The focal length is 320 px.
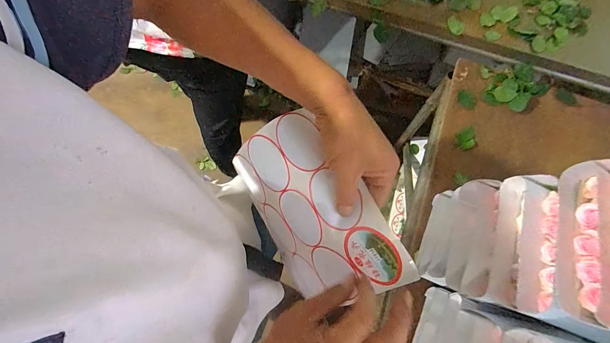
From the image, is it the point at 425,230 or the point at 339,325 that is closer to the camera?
the point at 339,325

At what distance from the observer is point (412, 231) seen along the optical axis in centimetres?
67.5

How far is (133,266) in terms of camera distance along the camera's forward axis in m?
0.229

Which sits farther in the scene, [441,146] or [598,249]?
[441,146]

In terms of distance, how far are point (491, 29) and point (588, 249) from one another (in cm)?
54.4

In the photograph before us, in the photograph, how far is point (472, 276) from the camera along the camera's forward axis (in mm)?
462

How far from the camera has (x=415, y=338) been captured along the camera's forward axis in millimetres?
577

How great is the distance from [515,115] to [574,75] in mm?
155

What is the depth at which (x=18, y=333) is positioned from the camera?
15.8 cm

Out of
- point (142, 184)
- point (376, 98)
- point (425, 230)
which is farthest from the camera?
point (376, 98)

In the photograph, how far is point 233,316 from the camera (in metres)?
0.360

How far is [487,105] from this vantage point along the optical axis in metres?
0.720

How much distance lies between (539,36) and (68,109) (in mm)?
871

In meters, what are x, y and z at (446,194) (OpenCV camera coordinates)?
(0.281, 0.045, 0.638)

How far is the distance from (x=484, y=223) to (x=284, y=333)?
352 millimetres

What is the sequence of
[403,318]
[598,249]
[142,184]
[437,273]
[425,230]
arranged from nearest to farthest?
1. [142,184]
2. [403,318]
3. [598,249]
4. [437,273]
5. [425,230]

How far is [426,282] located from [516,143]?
0.366m

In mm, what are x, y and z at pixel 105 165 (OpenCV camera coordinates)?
(-145, -5, 232)

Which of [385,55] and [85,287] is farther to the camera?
[385,55]

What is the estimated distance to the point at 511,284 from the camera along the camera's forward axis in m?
0.425

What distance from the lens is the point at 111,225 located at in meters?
0.225

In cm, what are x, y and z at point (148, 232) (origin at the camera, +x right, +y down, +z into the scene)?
(-12.4, 4.8, 25.3)

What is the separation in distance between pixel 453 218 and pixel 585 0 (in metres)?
0.622
